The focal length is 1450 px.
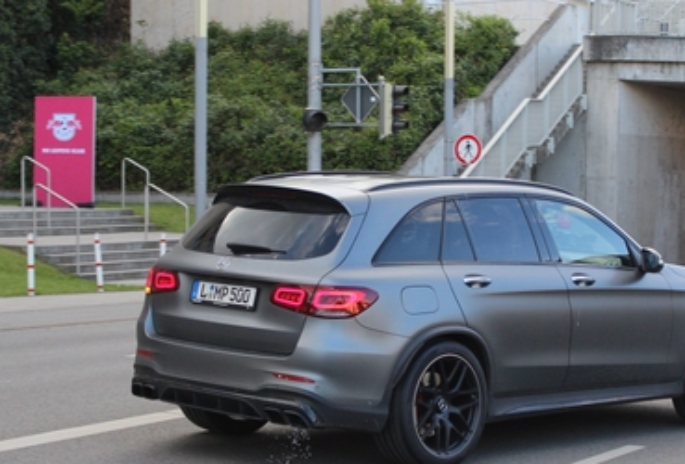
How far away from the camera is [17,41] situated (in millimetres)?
41769

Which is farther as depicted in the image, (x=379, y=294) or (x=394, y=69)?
(x=394, y=69)

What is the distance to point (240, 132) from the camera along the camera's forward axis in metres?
36.6

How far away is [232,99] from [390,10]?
5015 millimetres

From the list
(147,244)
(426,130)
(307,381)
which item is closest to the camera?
(307,381)

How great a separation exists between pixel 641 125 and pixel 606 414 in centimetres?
2809

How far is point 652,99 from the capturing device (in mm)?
38248

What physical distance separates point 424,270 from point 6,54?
34206mm

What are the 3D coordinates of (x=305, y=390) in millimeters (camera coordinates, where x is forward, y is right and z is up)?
(7973, -204, -874)

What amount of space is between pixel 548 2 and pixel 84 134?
16532mm

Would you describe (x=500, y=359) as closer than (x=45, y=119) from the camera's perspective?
Yes

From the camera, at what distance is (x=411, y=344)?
26.8 feet

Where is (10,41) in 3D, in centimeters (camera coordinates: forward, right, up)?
(4111, -928, 532)

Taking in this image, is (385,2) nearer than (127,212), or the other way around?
(127,212)

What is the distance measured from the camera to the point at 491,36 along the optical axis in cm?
3958

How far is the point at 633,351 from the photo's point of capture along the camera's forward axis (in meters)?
9.61

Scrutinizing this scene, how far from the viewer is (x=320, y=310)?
8061mm

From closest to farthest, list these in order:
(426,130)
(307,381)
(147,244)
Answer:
(307,381) → (147,244) → (426,130)

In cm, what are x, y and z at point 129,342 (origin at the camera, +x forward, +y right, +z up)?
(1560, -228, -118)

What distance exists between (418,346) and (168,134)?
2969 cm

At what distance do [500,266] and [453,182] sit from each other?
0.62 metres

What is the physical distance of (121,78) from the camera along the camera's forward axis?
41859 millimetres

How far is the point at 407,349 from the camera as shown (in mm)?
8143
